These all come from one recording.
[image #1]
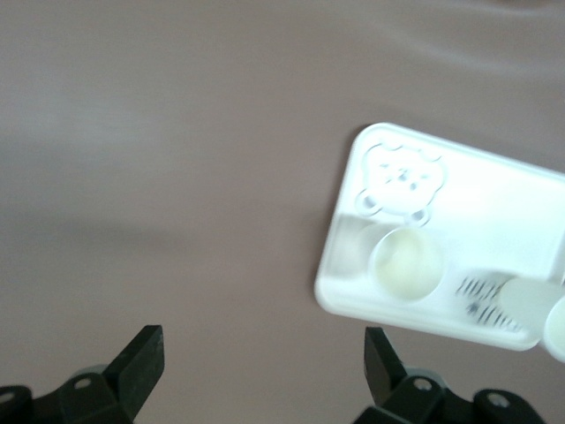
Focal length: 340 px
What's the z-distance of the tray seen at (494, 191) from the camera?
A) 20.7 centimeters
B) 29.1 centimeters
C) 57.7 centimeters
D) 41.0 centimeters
D

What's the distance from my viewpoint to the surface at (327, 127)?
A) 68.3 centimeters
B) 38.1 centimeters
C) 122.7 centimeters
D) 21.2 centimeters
B

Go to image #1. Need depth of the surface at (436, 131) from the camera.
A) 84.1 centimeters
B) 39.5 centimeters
B

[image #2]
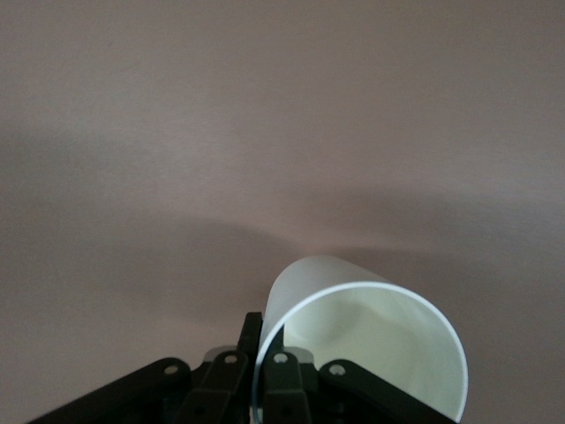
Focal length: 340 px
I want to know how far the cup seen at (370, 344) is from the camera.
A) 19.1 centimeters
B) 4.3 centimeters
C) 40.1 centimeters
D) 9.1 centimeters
A

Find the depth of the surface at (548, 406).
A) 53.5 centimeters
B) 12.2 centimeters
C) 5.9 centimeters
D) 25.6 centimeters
D

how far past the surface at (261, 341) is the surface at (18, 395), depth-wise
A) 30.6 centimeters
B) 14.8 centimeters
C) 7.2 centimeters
B

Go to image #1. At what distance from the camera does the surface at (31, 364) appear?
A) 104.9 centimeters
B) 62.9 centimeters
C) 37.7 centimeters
C

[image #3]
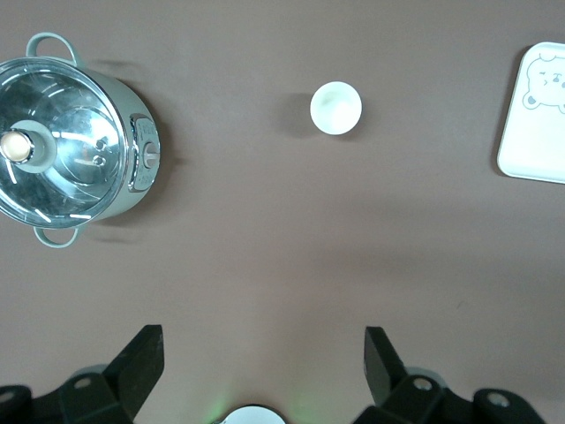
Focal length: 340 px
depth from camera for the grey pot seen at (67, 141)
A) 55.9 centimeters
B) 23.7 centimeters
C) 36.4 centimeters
A

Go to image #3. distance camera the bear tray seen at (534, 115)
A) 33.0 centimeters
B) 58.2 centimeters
B

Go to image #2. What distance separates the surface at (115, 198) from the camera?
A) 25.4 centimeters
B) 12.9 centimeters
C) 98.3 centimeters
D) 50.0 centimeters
A

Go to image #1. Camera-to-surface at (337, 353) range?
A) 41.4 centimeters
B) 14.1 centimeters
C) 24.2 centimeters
A

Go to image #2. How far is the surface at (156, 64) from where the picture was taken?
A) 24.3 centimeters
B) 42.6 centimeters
A

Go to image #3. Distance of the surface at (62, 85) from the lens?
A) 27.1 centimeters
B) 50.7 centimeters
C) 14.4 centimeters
B

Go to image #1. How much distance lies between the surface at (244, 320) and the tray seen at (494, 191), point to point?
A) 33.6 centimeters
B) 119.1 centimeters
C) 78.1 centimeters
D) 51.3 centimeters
A

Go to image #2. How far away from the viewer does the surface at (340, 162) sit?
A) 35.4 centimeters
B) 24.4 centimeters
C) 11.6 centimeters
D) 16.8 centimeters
B

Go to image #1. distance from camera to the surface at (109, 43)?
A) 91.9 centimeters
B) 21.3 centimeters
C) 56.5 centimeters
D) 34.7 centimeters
D

